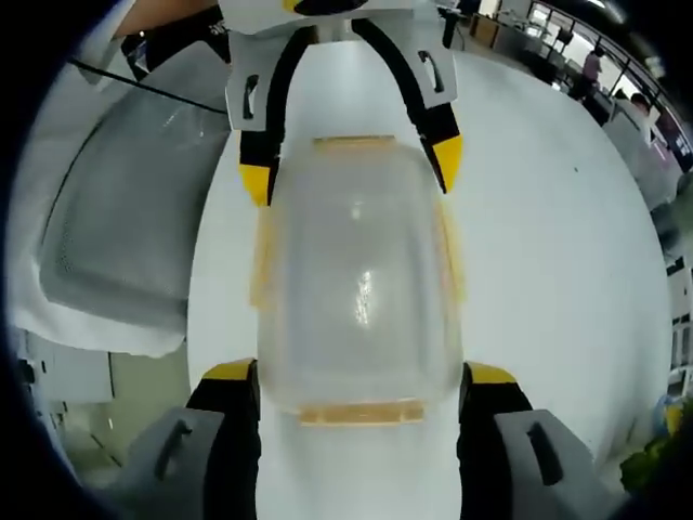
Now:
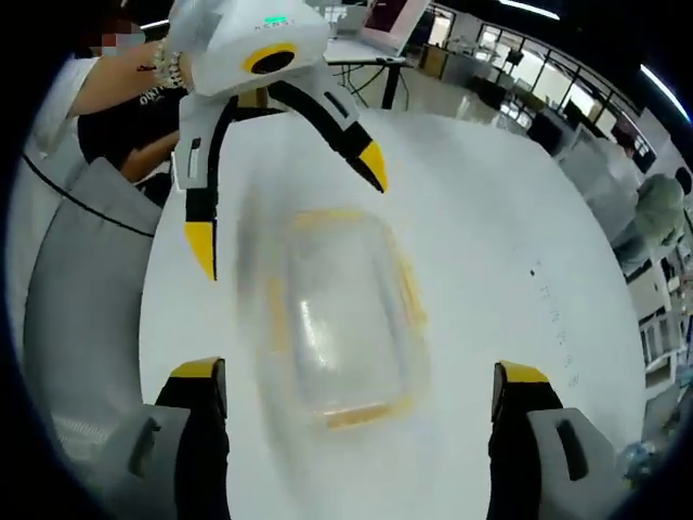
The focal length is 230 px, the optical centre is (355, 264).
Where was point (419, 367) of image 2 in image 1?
[495, 186]
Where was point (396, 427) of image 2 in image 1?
[482, 228]
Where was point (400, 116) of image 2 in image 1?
[458, 53]
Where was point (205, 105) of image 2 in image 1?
moved
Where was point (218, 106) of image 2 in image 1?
moved
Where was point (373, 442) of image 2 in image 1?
[462, 237]
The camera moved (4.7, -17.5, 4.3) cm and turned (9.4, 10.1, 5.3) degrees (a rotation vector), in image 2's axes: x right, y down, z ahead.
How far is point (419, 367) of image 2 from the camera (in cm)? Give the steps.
Same point in image 1: (495, 186)
Lens distortion: too large to triangulate
Estimated depth ≈ 21.8 cm
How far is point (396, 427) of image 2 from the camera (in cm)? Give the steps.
Same point in image 1: (482, 228)
Lens distortion: too large to triangulate
Estimated depth ≈ 18.6 cm
